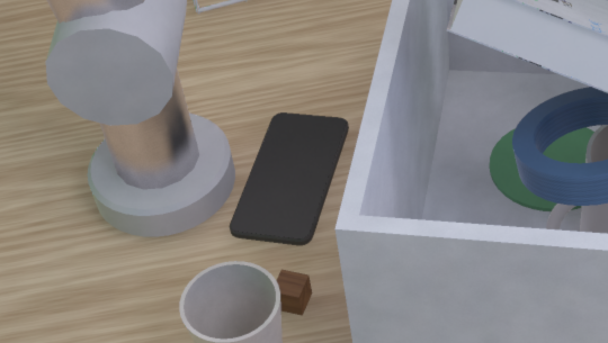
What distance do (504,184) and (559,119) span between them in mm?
149

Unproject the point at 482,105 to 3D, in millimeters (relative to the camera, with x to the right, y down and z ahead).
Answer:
(160, -59, 1022)

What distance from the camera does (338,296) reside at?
894 mm

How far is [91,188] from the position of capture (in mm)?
967

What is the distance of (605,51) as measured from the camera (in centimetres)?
66.6

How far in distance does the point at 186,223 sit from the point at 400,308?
307 mm

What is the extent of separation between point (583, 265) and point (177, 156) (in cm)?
41.0

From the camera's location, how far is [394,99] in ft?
2.475

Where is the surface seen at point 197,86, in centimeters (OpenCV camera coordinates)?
(-10.3, -8.3, 109.4)

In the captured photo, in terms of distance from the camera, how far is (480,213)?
0.933m

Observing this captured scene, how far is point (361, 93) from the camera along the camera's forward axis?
41.60 inches

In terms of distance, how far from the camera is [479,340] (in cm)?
69.9

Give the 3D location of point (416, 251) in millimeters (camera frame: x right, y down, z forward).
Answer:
(64, 46, 650)

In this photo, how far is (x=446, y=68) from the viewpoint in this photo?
103.4cm

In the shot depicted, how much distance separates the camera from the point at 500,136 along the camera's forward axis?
0.991 metres
